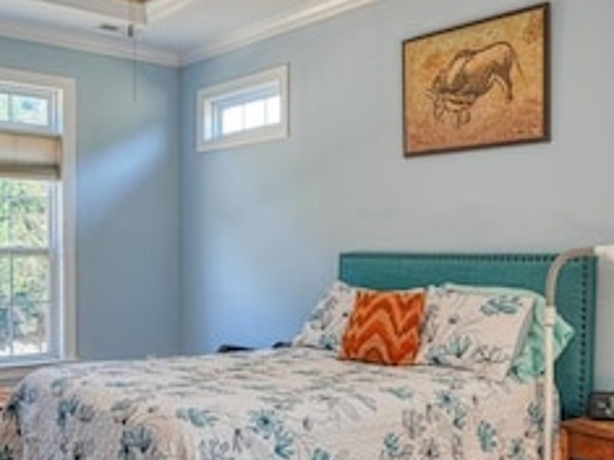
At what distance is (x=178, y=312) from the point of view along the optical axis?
6037 millimetres

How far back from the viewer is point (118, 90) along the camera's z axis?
573cm

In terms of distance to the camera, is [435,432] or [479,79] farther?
[479,79]

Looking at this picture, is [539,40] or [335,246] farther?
[335,246]

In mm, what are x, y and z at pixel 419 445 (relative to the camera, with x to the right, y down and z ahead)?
(412, 798, 2838)

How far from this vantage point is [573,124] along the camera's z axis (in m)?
3.56

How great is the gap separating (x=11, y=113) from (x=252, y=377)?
10.2ft

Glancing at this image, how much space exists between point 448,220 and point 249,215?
1.74 m

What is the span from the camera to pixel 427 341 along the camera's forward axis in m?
3.55

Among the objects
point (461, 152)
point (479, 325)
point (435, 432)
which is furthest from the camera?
point (461, 152)

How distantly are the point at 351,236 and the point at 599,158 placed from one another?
161 cm

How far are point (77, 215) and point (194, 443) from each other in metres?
3.59

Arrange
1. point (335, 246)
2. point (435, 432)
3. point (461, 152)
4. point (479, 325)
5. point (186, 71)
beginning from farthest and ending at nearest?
point (186, 71) → point (335, 246) → point (461, 152) → point (479, 325) → point (435, 432)

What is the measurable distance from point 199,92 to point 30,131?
129 centimetres

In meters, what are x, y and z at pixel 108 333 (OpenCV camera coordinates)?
(-1.46, 0.76, 5.62)

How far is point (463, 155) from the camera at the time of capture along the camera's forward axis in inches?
159

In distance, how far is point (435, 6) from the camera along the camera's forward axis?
13.7ft

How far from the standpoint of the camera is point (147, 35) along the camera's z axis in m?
5.49

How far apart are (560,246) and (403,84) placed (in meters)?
1.31

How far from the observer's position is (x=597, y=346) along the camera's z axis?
3.41 m

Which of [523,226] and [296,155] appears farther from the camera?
[296,155]

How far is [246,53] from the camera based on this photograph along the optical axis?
545 centimetres

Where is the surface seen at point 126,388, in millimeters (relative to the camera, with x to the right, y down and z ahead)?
(-653, 574, 2766)
